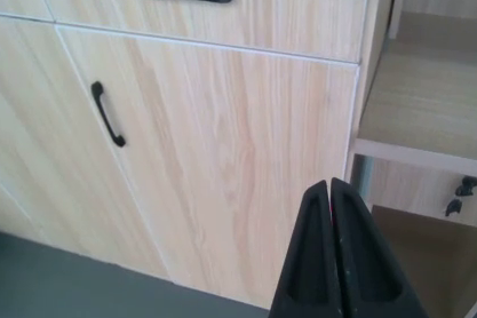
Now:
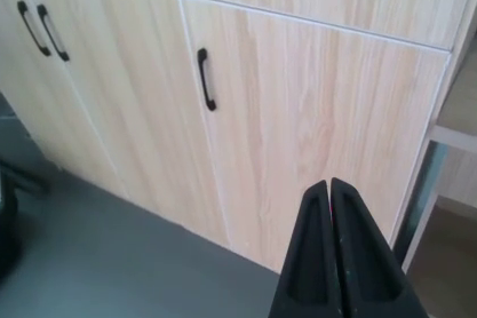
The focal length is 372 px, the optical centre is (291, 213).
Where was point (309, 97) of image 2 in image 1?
[223, 123]
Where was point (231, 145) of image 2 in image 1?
[151, 179]
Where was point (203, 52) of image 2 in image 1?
[97, 85]
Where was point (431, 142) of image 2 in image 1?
[357, 155]
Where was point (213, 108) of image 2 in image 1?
[121, 143]
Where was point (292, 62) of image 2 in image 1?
[197, 88]
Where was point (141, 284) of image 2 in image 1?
out of view
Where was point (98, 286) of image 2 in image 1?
out of view
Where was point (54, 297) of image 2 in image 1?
out of view
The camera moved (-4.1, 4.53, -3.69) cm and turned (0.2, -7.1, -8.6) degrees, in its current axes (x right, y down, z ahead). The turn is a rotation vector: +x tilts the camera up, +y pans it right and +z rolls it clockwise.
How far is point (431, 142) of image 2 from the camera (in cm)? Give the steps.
Match in image 1: (357, 155)
Lens distortion: small
Corrected for the turn = (357, 155) rotated by (-0.2, 7.1, 8.6) degrees = (414, 169)
Parallax in y = 169 - 142 = 27 px
Pixels from centre = 169 - 213 = -44 px
Depth = (focal length * move down - pixels from centre * move ahead) / parallax = (372 * 4.53 - (-44) * (-3.69)) / 27 = (1685.16 - 162.36) / 27 = 1522.8 / 27 = 56.4 cm
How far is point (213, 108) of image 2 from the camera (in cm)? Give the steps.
Match in image 1: (121, 143)
Lens distortion: small
Corrected for the turn = (121, 143) rotated by (-0.2, 7.1, 8.6) degrees = (185, 127)
Parallax in x = 185 - 213 = -28 px
Pixels from centre = 185 - 291 = -106 px
Depth = (focal length * move right - pixels from centre * move ahead) / parallax = (372 * (-4.1) - (-106) * (-3.69)) / (-28) = (-1525.2 - 391.14) / (-28) = -1916.34 / (-28) = 68.4 cm
